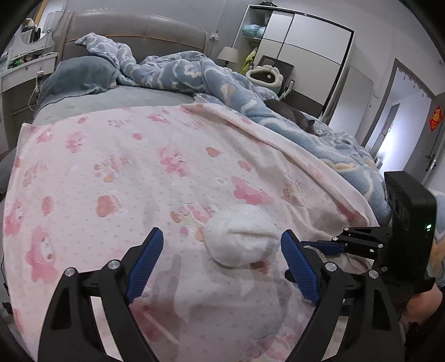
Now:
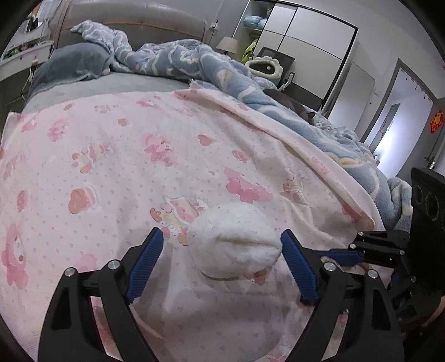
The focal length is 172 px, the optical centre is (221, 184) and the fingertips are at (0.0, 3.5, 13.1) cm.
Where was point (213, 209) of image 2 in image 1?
[224, 210]
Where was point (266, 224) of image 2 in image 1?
[269, 221]
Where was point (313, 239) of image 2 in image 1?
[310, 236]
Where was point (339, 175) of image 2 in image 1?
[333, 179]
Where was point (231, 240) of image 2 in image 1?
[240, 233]
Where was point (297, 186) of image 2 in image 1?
[295, 190]
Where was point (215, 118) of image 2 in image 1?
[220, 131]
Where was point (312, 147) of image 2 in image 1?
[308, 155]
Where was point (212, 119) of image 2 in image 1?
[218, 132]
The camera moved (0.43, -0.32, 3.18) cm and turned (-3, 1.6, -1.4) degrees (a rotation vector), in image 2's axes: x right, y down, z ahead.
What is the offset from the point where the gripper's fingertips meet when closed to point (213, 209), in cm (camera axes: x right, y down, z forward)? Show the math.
Same point in image 1: (224, 210)
Lens distortion: small
Corrected for the turn = (224, 210) rotated by (3, -1.6, 1.4) degrees = (219, 201)
Disparity in y = 201 − 209 = -8 px, too small to triangulate
Depth by eye ≈ 12.5 cm
Right of the camera = (x − centre x) × depth ÷ focal length = (213 − 221) × 12.5 ÷ 172 = -0.6 cm
Down from the camera = (y − centre y) × depth ÷ focal length = (209 − 184) × 12.5 ÷ 172 = 1.8 cm
From the fingertips = (right, down, depth) − fingertips = (-0.6, 1.8, 12.5) − (0.0, 3.5, 13.1) = (-0.6, -1.7, -0.6) cm
Would closing now pinch that exact spot? maybe
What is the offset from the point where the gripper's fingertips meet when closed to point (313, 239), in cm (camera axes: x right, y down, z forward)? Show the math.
Same point in image 1: (310, 236)
Lens distortion: significant, but it mostly cancels in the depth
Corrected for the turn = (310, 236) rotated by (3, -1.6, 1.4) degrees = (302, 228)
Disparity in x = 302 − 313 = -11 px
Pixels from centre = 302 − 221 = 81 px
Depth = (focal length × move right − pixels from centre × move ahead) ÷ disparity = (172 × 0.43 − 81 × 3.18) ÷ (-11) = (73.96 − 257.58) ÷ (-11) = -183.62 ÷ (-11) = 16.7 cm
Right of the camera ≈ 10.5 cm
Down from the camera ≈ 6.2 cm
From the fingertips = (right, down, depth) − fingertips = (10.5, 6.2, 16.7) − (0.0, 3.5, 13.1) = (10.5, 2.7, 3.6) cm
Would closing now pinch that exact spot? no
